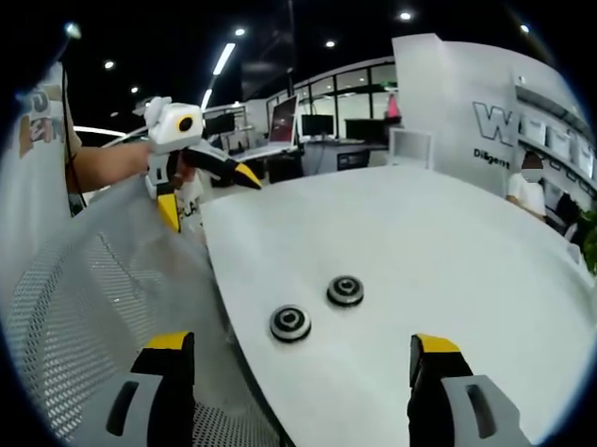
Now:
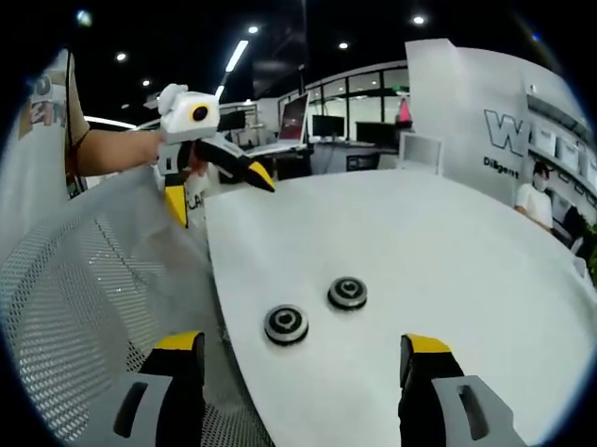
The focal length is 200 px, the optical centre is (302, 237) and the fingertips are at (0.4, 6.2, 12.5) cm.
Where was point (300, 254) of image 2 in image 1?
[297, 255]
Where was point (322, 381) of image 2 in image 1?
[326, 374]
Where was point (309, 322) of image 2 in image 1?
[312, 320]
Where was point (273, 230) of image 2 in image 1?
[268, 233]
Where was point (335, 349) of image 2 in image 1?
[336, 344]
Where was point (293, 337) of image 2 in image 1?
[297, 334]
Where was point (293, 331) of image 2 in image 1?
[297, 330]
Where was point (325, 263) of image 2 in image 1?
[322, 263]
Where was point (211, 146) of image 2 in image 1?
[198, 153]
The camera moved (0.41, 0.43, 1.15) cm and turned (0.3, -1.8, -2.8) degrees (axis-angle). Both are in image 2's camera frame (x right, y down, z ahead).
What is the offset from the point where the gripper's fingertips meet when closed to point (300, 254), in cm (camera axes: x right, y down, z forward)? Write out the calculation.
In image 1: (297, 255)
Lens distortion: small
With the camera's turn undone = (297, 255) rotated by (-0.3, 1.8, 2.8) degrees = (302, 256)
Shift in x = 302 - 300 = 2 px, too small to triangulate
Depth ≈ 30.0 cm
Right of the camera = (x - centre x) · depth / focal length = (300 - 302) · 30.0 / 200 = -0.3 cm
Down from the camera = (y - centre y) · depth / focal length = (254 - 237) · 30.0 / 200 = 2.5 cm
Offset = (right, down, depth) - fingertips = (-0.3, 2.5, 30.0) - (0.4, 6.2, 12.5) = (-0.7, -3.7, 17.5) cm
Would closing now pinch that exact spot? no
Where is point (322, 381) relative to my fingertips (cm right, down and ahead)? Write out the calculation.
In image 1: (326, 374)
Lens distortion: too large to triangulate
Depth ≈ 13.6 cm
Right of the camera ≈ 1.7 cm
Down from the camera ≈ 12.2 cm
Offset = (right, down, depth) - fingertips = (1.7, 12.2, 13.6) - (0.4, 6.2, 12.5) = (1.3, 6.0, 1.1) cm
Would closing now pinch that exact spot? no
